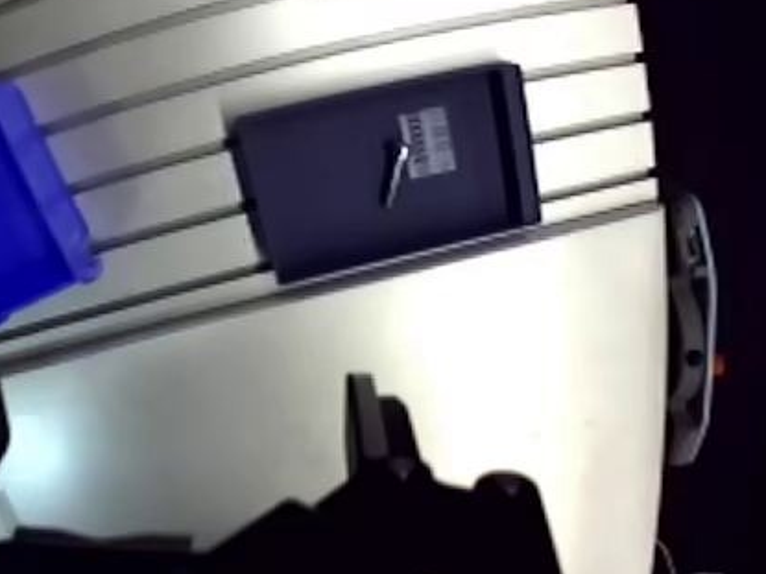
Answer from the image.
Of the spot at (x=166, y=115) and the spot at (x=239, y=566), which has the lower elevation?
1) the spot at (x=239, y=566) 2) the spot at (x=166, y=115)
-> 2)
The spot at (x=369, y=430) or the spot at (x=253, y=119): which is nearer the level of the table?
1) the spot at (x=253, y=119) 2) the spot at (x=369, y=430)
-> 1)
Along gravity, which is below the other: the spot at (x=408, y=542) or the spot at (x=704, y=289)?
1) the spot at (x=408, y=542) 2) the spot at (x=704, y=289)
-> 2)
